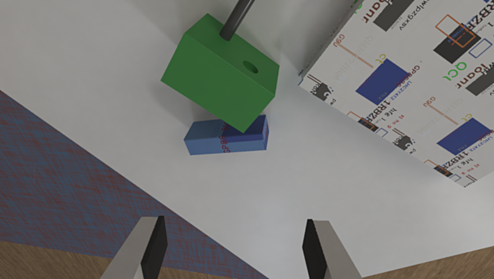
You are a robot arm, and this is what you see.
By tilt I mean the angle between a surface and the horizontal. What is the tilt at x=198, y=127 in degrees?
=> approximately 90 deg
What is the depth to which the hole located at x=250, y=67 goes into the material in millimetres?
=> approximately 4 mm
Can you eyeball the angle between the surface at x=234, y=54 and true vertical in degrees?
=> approximately 0 deg
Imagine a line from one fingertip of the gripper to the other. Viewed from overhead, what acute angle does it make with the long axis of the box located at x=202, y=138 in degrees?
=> approximately 15 deg
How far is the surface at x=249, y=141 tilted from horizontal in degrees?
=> approximately 0 deg
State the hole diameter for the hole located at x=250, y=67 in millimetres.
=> approximately 12 mm
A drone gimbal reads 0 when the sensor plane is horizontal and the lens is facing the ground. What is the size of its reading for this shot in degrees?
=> approximately 38 deg
